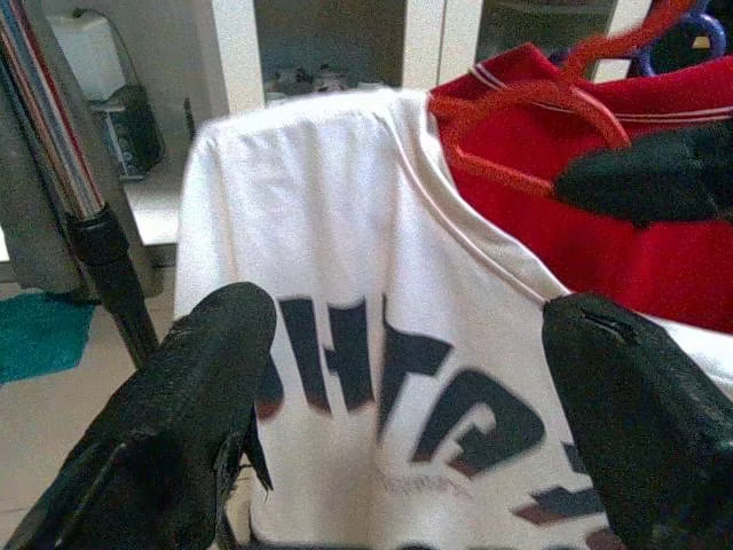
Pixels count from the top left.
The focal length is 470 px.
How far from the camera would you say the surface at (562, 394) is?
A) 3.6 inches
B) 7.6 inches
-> A
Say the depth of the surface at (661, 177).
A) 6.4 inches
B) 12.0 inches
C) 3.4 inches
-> A
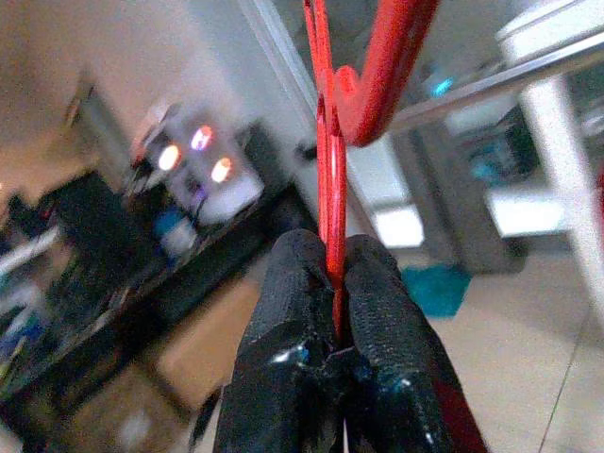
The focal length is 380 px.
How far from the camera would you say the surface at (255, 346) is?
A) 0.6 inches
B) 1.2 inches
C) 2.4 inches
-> C
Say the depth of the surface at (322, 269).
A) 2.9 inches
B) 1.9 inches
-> A
